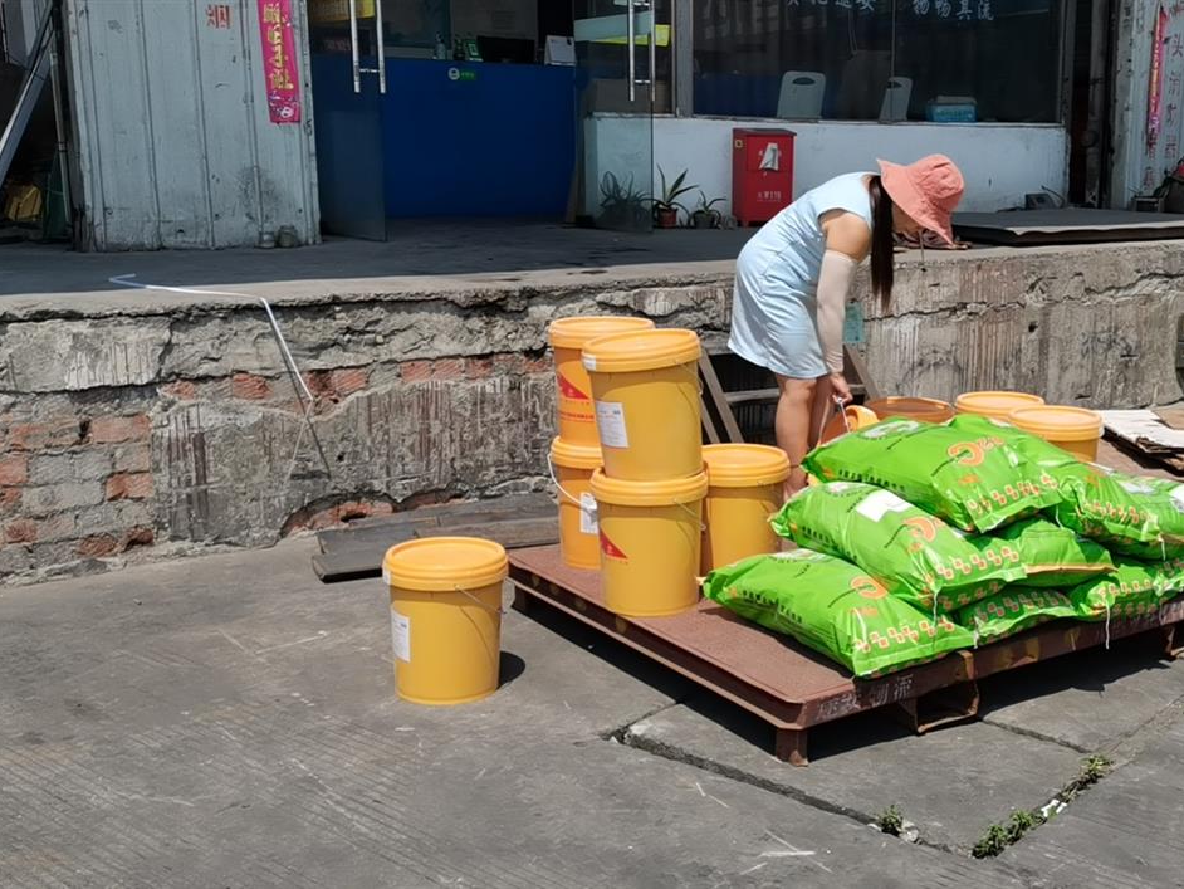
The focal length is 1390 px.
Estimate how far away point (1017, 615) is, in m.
4.34
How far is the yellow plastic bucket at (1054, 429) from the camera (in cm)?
572.7
